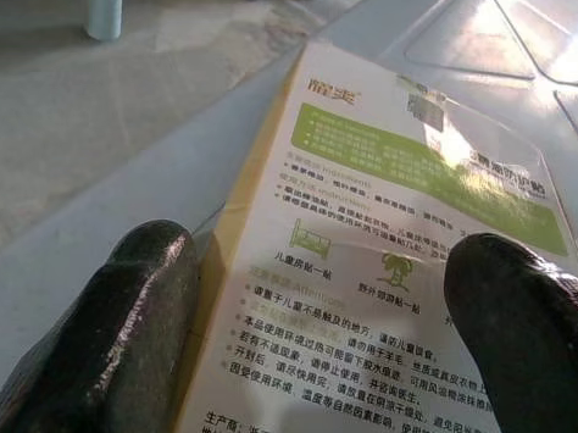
> Please tell me the depth of the spot at <104, 26> as seen from the camera. Report lengths in centimeters.
approximately 101.7 cm
> Please tell me the depth of the spot at <378, 293> as seen from the camera. Report lengths in centimeters.
approximately 11.1 cm
> Please tell me the depth of the spot at <374, 290> as seen from the camera. Report lengths in centimeters.
approximately 11.1 cm
> Please tell me the depth of the spot at <76, 99> as seen from the camera. Report lengths in centimeters.
approximately 95.6 cm
> Please tell me the depth of the spot at <120, 122> as seen from the camera. Report lengths in centimeters.
approximately 96.0 cm
